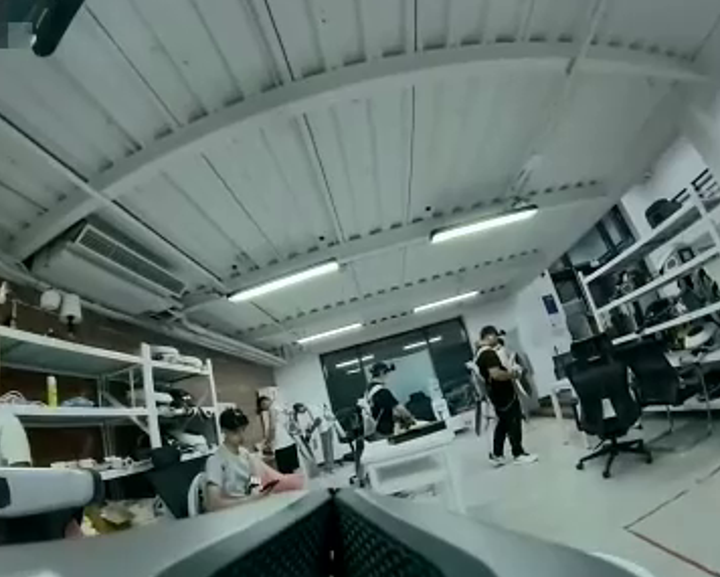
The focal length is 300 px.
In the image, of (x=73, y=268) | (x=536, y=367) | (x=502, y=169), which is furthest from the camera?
(x=536, y=367)

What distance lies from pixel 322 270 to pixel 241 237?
909 mm

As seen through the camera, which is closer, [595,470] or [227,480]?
[227,480]

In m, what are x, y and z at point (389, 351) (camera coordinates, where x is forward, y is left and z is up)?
(5.529, -0.546, -1.139)

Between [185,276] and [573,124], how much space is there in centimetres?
437.1

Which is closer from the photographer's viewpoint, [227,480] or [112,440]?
[227,480]

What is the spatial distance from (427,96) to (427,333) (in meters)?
4.205

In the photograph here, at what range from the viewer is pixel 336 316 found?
5140 millimetres

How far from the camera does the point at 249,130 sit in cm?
174.9

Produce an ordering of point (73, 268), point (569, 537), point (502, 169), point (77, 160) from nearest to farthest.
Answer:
point (569, 537), point (77, 160), point (73, 268), point (502, 169)

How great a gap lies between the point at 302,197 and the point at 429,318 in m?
3.638

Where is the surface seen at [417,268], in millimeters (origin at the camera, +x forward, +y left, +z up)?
(4800, -896, 325)

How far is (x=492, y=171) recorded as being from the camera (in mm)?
3097

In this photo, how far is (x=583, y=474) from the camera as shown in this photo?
210.0cm

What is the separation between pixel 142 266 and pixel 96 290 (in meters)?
0.581

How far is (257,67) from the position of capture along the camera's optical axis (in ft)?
5.255

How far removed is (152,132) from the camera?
1.694m

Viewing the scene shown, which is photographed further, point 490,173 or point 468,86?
point 490,173

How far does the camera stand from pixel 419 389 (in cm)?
522.5

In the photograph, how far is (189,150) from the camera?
5.645ft

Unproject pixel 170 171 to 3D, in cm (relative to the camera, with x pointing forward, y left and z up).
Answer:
(202.2, 136.6, 91.2)

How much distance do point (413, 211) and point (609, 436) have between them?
2939 mm

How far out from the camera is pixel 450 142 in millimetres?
2610
